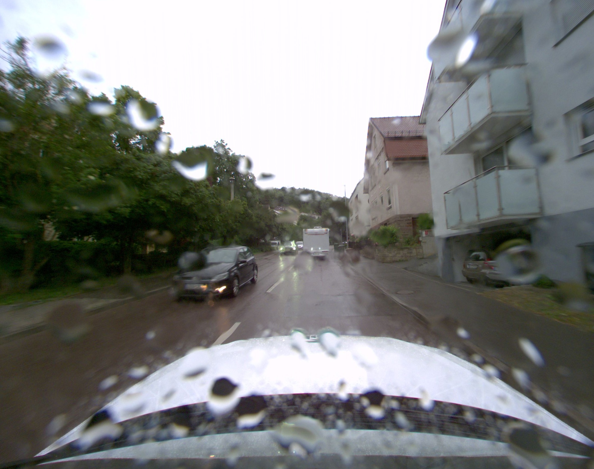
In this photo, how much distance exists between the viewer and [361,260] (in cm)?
1683

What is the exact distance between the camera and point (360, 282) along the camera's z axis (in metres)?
9.09

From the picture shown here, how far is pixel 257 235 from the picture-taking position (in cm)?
3383

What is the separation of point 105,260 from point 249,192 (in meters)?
28.7

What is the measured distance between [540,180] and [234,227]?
17646mm

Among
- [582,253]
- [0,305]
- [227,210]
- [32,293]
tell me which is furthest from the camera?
[227,210]

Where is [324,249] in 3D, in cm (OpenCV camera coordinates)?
(230, 122, 2098)

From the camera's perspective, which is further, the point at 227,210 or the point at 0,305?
the point at 227,210

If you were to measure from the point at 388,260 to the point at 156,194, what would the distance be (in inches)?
478

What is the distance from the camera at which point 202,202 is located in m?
11.0

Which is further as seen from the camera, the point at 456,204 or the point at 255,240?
the point at 255,240

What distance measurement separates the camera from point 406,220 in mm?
17921

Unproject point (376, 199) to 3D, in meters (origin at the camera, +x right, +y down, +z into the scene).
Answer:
(7.59, -3.31, 23.78)

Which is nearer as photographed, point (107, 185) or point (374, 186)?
point (107, 185)

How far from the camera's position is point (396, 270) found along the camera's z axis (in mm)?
11220

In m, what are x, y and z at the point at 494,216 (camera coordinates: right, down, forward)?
(5.32, -0.48, 6.50)

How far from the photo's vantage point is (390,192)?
19.1 m

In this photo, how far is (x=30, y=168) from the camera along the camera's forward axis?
30.0 feet

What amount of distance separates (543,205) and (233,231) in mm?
18479

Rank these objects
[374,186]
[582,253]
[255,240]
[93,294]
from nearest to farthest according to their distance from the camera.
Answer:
1. [582,253]
2. [93,294]
3. [374,186]
4. [255,240]

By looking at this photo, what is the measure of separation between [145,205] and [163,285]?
3128 mm

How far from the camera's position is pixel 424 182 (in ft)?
59.4

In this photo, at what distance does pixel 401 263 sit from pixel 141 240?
19.5 metres
